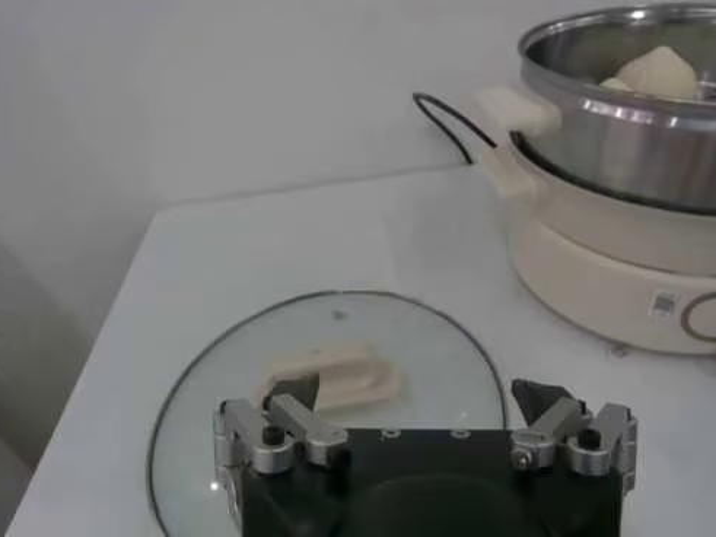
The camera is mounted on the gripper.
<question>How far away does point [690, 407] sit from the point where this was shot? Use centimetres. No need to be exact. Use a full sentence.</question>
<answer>From where the picture was taken, point [690, 407] is about 36 centimetres away.</answer>
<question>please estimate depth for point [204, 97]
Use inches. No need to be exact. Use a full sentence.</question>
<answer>The range from the camera to point [204, 97] is 24 inches.</answer>
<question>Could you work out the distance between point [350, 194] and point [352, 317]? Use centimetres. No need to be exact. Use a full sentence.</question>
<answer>Measured in 3D, the distance from point [350, 194] to point [352, 317] is 25 centimetres.</answer>
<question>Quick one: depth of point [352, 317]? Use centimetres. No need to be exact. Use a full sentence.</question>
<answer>Point [352, 317] sits 47 centimetres from the camera.</answer>
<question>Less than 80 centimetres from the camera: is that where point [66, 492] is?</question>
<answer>yes</answer>
